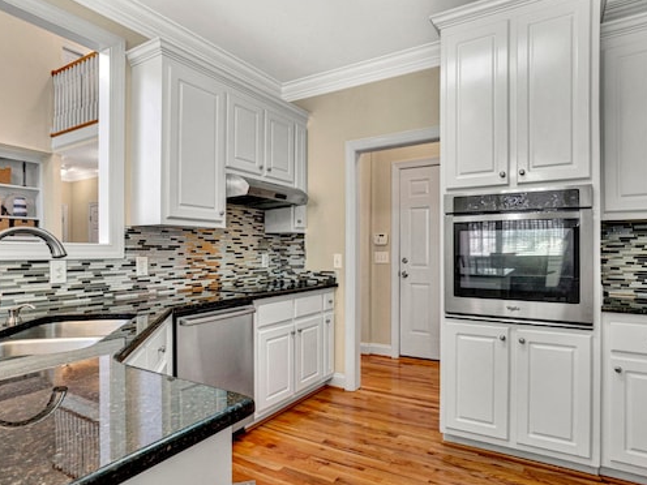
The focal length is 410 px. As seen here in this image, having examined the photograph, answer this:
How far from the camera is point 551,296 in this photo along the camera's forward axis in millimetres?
2126

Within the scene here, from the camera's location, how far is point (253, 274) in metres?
3.52

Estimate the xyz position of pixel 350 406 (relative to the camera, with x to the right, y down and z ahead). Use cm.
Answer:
(21, 125, 306)

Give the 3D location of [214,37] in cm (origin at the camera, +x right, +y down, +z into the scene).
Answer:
(-75, -142, 290)

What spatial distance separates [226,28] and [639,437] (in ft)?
11.0

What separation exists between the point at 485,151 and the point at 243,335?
1807 millimetres

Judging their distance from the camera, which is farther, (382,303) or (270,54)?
(382,303)

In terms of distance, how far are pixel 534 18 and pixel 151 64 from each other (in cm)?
219

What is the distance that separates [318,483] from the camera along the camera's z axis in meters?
2.05

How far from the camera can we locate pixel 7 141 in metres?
4.47

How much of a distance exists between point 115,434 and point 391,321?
419 centimetres

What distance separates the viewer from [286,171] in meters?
3.43

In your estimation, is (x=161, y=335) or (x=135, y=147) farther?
(x=135, y=147)

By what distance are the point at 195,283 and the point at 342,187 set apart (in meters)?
1.42

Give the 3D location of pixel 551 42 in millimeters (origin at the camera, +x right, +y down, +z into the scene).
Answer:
(1210, -1060, 2143)

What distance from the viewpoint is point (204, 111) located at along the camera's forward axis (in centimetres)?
272

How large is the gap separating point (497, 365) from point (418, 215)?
8.15 feet

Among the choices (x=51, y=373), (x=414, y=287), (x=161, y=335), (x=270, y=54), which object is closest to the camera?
(x=51, y=373)

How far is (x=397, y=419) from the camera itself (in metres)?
2.80

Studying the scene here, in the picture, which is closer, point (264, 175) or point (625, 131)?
point (625, 131)

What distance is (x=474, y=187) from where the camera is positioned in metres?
2.35

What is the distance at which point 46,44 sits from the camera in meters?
4.78

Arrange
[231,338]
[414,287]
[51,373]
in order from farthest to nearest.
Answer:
[414,287]
[231,338]
[51,373]
